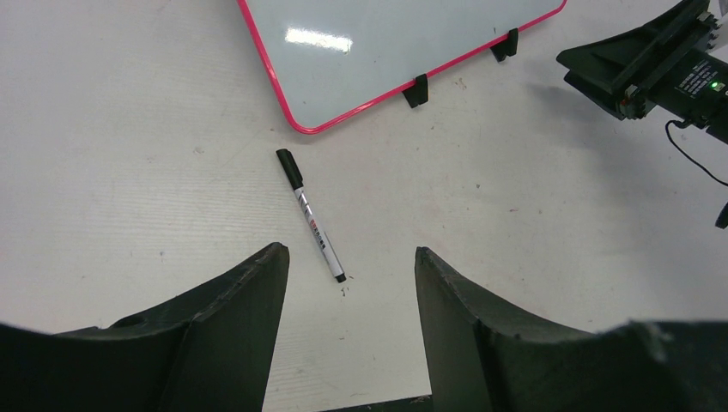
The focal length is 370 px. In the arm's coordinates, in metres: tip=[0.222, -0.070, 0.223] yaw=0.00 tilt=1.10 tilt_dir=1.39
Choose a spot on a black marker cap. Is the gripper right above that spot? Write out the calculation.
Black marker cap: at (289, 165)
Going straight down, the gripper lands at: (281, 267)
Error right in the picture ≈ 0.002 m
Error up in the picture ≈ 0.098 m
Picture right, in the arm's axes = (cos(yaw), sin(yaw)) = (cos(0.00), sin(0.00)) = (1.000, 0.000)
Picture up, in the arm's axes = (-sin(yaw), cos(yaw)) = (0.000, 1.000)
Move = error right × picture right + error up × picture up = 0.002 × (1.000, 0.000) + 0.098 × (0.000, 1.000) = (0.002, 0.098) m
Goal = tip + move = (0.222, -0.070) + (0.002, 0.098) = (0.224, 0.028) m
Length of the move = √(0.002² + 0.098²) = 0.098 m
Lined up (within 0.02 m)? 0.098 ≥ 0.02, so no
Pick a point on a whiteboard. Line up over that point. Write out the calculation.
Whiteboard: at (347, 49)
Going straight down, the gripper lands at: (281, 267)
Error right in the picture ≈ 0.054 m
Error up in the picture ≈ 0.228 m
Picture right, in the arm's axes = (cos(yaw), sin(yaw)) = (cos(0.00), sin(0.00)) = (1.000, 0.000)
Picture up, in the arm's axes = (-sin(yaw), cos(yaw)) = (0.000, 1.000)
Move = error right × picture right + error up × picture up = 0.054 × (1.000, 0.000) + 0.228 × (0.000, 1.000) = (0.054, 0.228) m
Goal = tip + move = (0.222, -0.070) + (0.054, 0.228) = (0.276, 0.158) m
Length of the move = √(0.054² + 0.228²) = 0.234 m
Lined up to begin with (within 0.02 m)? 0.234 ≥ 0.02, so no
